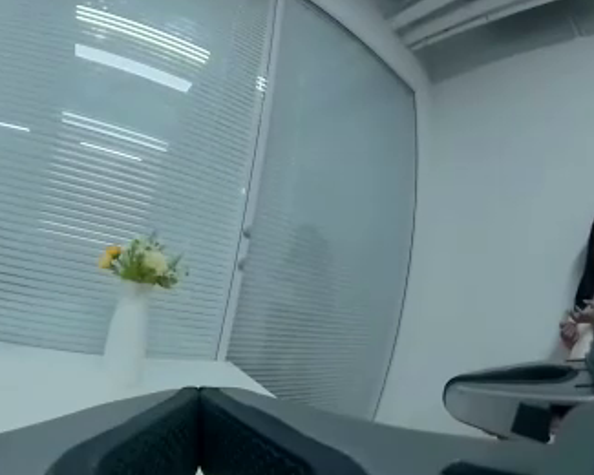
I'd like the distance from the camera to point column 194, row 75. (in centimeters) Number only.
76.8

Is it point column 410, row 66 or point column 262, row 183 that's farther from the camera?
point column 410, row 66

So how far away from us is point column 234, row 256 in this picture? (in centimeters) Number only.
84.4

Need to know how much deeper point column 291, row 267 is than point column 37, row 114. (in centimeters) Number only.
55.0

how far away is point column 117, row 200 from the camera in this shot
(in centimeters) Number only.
60.3

